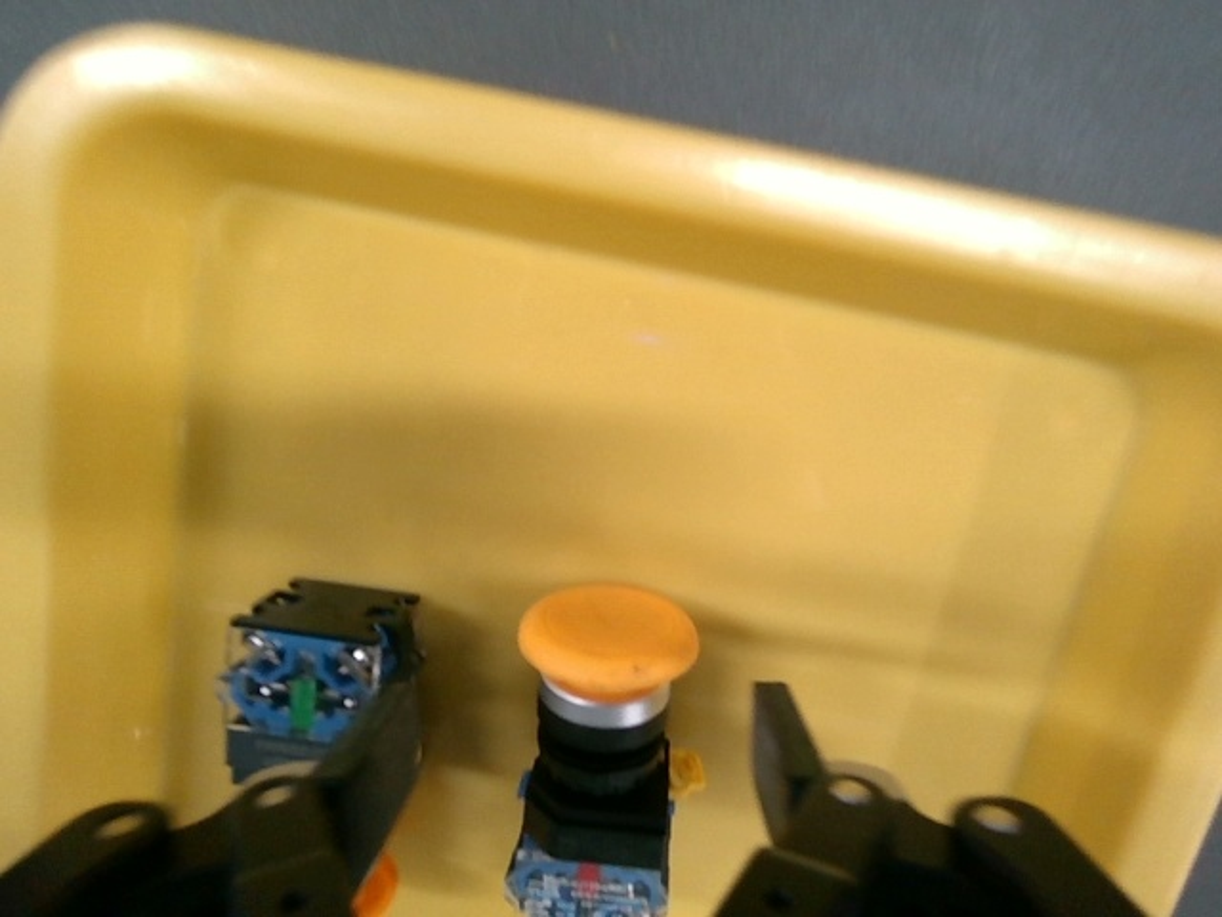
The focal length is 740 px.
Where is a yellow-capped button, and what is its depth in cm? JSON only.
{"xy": [608, 644], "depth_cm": 15.2}
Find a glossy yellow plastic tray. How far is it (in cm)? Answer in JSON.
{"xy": [478, 348], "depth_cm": 17.0}
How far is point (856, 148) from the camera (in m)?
0.159
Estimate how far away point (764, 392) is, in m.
0.168
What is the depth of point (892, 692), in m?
0.181
